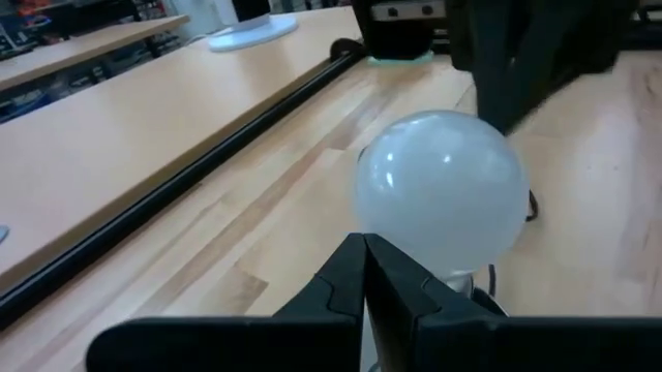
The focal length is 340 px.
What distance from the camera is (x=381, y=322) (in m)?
0.082

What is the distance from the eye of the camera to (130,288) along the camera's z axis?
0.296 meters

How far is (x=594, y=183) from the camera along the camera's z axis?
0.927 ft

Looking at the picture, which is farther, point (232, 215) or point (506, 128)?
point (232, 215)

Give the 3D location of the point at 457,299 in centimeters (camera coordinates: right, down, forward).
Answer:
(2.4, 2.1, 6.4)

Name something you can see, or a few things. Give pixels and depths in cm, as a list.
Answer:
- bulb (440, 196): 11.1 cm

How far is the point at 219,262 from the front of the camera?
299mm

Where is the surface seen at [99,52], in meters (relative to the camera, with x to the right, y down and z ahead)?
(-0.974, -0.571, 1.378)

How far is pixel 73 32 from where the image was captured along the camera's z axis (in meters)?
2.169

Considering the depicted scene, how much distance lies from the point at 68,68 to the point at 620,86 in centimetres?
168.6

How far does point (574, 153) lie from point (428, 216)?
290 millimetres

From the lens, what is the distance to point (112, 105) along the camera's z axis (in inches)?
30.60

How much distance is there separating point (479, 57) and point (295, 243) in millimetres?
217

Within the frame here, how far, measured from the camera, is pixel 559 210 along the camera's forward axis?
0.268 meters

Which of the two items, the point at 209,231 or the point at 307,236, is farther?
the point at 209,231

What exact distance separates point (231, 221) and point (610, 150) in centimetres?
37.4

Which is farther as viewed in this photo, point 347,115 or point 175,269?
point 347,115

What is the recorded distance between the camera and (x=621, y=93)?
1.262 ft
